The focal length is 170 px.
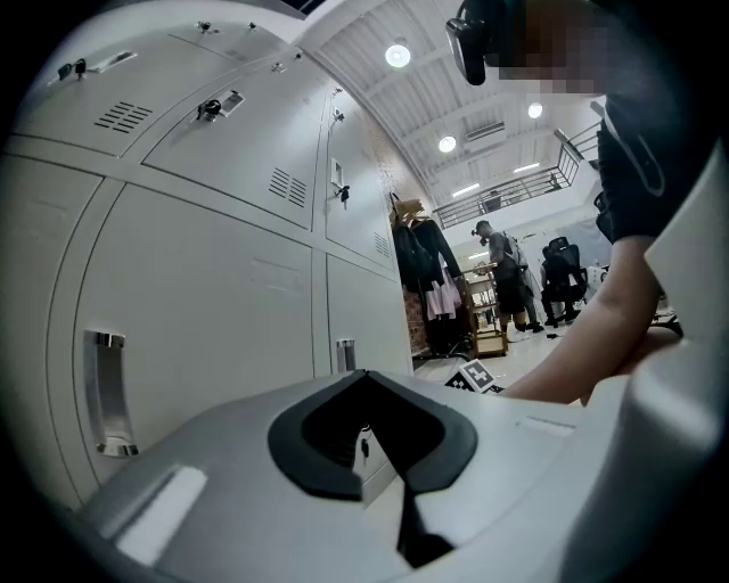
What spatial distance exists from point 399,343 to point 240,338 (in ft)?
1.219

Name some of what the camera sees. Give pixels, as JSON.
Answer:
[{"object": "door", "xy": [195, 295]}]

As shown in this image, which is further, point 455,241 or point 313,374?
point 455,241

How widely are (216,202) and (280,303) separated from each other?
0.159m

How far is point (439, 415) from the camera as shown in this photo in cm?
4.3

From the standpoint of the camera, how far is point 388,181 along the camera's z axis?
212.7 cm

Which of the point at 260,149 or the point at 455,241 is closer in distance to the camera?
the point at 260,149

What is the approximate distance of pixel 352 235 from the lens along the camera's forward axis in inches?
15.69

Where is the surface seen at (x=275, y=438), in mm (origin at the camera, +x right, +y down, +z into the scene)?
(-24, 40, 34)

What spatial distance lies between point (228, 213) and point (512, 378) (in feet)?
5.482

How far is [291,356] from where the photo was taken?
20.3 cm

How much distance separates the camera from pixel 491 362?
1.376 metres

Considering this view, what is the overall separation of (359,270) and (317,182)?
0.219m

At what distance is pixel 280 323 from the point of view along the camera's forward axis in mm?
205

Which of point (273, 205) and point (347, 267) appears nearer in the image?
point (273, 205)

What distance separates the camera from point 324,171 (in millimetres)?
364

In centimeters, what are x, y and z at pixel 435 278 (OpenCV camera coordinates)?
(58.2, -9.2, 135.8)

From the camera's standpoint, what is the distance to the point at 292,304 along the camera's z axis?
0.226 meters
